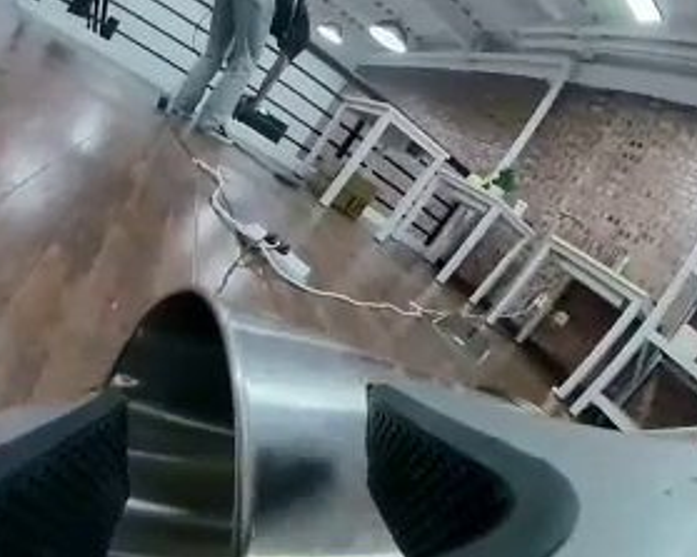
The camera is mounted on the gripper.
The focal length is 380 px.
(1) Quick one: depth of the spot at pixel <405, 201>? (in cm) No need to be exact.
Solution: 258 cm.
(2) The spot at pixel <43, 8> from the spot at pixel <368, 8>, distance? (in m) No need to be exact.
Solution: 5.31 m.
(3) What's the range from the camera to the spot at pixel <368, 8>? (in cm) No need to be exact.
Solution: 548 cm.
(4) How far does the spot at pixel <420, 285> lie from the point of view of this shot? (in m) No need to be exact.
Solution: 2.16 m.
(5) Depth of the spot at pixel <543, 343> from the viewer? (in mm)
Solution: 2920 mm.
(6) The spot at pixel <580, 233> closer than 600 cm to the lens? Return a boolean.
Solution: True
